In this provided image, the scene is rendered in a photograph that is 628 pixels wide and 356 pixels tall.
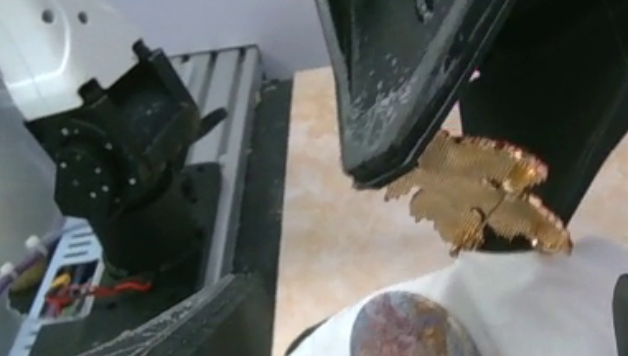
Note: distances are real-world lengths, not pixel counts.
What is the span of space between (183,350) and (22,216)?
54.3 cm

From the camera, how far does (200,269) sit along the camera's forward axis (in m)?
0.514

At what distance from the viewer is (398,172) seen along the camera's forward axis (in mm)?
135

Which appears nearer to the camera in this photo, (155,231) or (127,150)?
(127,150)

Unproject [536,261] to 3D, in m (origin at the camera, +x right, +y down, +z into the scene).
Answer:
(0.051, 0.019, 0.158)

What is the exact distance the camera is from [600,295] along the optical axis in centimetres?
15.9

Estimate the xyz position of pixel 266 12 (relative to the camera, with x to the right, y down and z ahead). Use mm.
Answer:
(-45, -170, 759)

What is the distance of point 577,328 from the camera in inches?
6.30

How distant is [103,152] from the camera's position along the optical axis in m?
0.434

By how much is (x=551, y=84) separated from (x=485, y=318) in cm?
6.8

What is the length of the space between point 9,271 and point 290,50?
36.4 centimetres

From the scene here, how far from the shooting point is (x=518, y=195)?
0.481ft

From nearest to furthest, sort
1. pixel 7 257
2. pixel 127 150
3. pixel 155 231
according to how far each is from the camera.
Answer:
pixel 127 150 < pixel 155 231 < pixel 7 257

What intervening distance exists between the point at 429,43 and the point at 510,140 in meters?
0.057

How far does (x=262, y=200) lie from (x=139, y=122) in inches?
6.25

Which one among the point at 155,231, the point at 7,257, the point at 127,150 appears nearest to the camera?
the point at 127,150

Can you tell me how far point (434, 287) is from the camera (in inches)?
6.73

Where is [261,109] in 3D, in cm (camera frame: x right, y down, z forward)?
(-4.6, -6.4, 69.7)

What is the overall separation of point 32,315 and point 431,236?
0.897ft

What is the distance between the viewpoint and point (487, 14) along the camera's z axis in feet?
0.459

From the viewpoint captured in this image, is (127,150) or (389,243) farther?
(389,243)

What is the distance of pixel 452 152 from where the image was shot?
0.486ft
